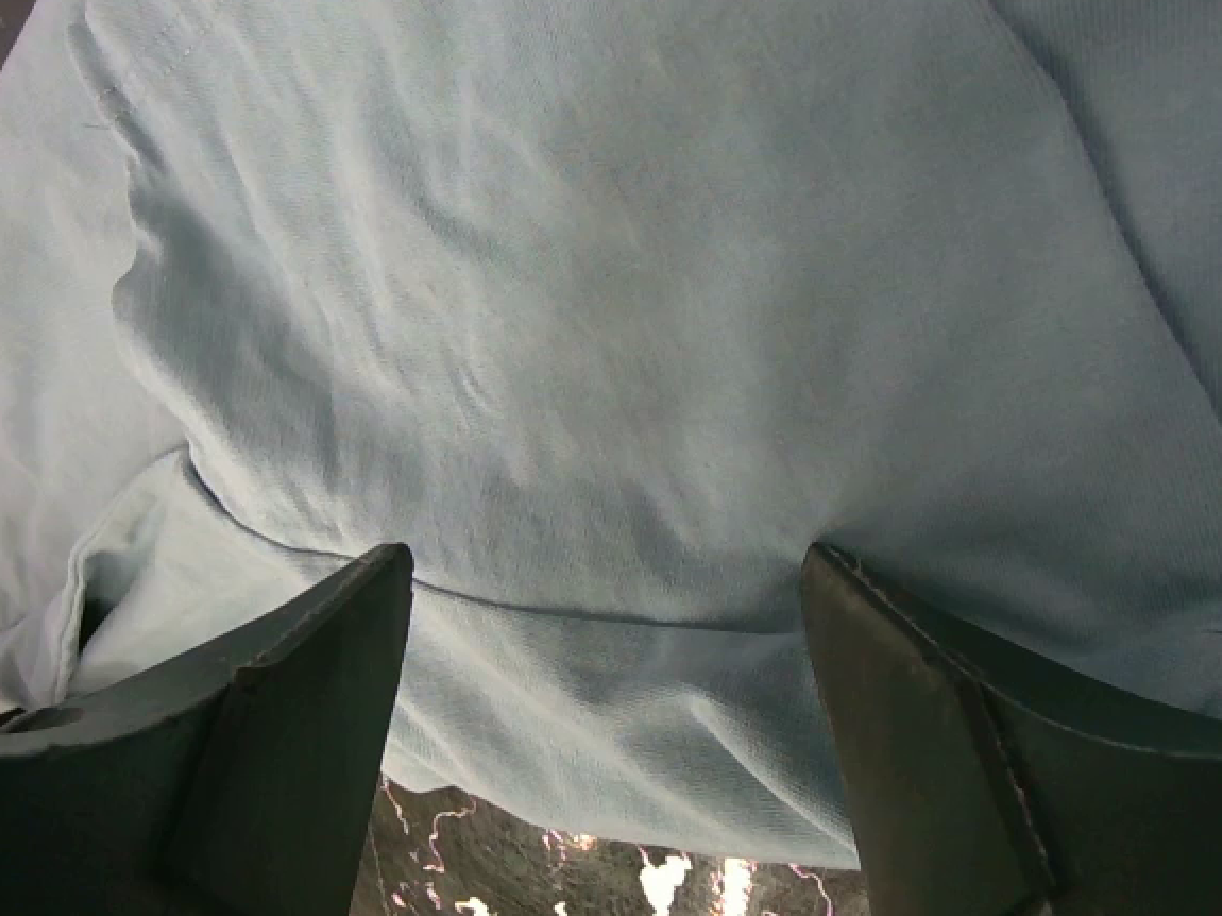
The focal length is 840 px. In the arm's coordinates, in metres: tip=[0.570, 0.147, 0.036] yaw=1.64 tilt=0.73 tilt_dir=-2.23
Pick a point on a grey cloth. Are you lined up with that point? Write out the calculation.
Grey cloth: at (608, 273)
Where the gripper would land if it went straight down: (631, 540)
Offset right in the image ≈ -0.008 m
Offset up in the image ≈ 0.049 m
Image right, in the arm's axes = (cos(yaw), sin(yaw)) = (cos(1.64), sin(1.64)) = (-0.069, 0.998)
Image up, in the arm's axes = (-sin(yaw), cos(yaw)) = (-0.998, -0.069)
Move = offset right · image right + offset up · image up = -0.008 · (-0.069, 0.998) + 0.049 · (-0.998, -0.069) = (-0.048, -0.011) m
New position = tip + move = (0.570, 0.147) + (-0.048, -0.011) = (0.522, 0.136) m
Distance to move = √((-0.048)² + (-0.011)²) = 0.049 m
Lined up (within 0.02 m)? 0.049 ≥ 0.02, so no
